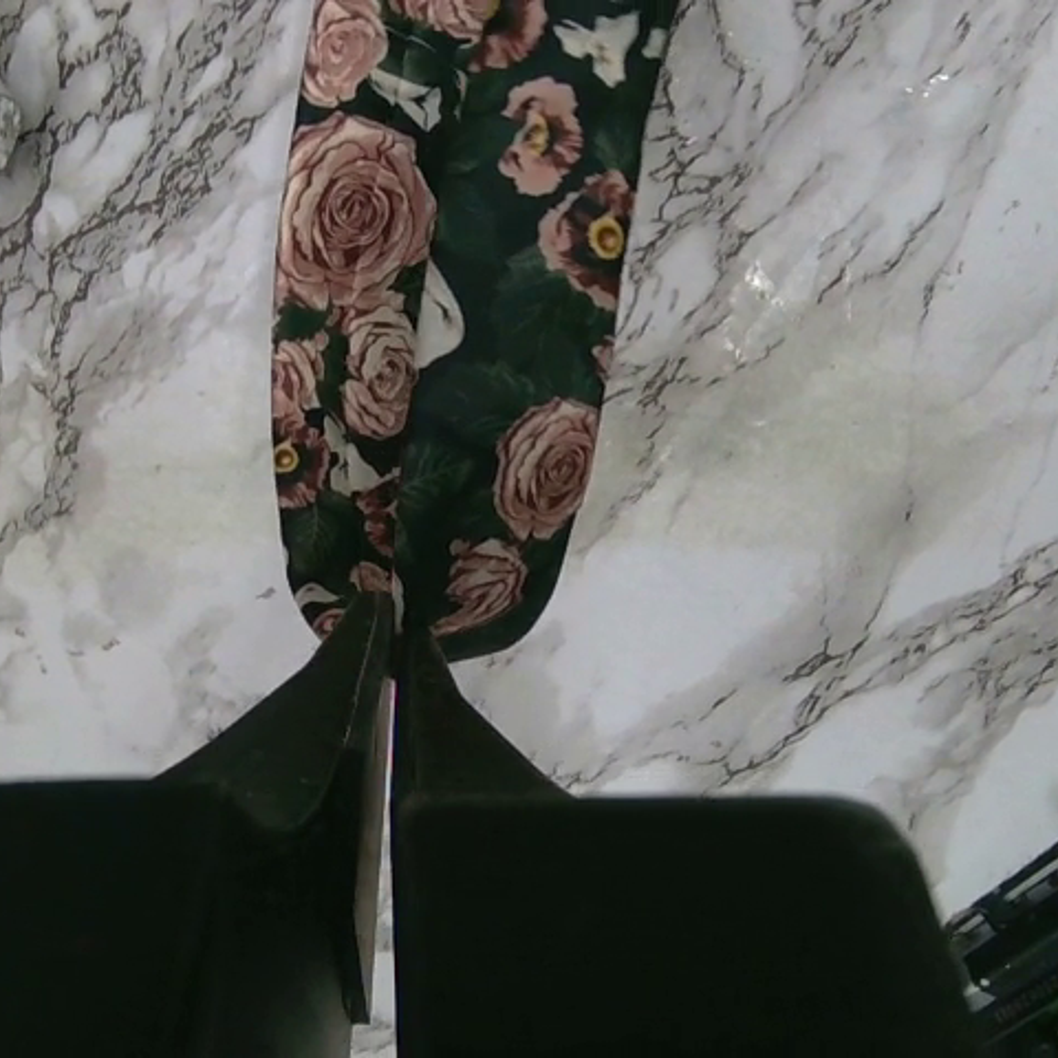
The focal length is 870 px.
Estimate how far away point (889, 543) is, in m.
0.214
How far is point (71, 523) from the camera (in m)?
0.237
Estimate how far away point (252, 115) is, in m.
0.182
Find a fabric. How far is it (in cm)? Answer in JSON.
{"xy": [466, 153], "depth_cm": 13.8}
